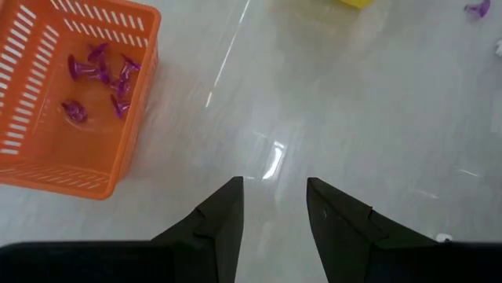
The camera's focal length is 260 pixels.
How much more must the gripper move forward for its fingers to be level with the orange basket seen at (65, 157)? 11.1 centimeters
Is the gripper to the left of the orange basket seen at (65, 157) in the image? No
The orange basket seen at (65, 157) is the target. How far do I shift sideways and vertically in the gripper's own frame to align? Left by 17.9 centimeters; down by 3.3 centimeters
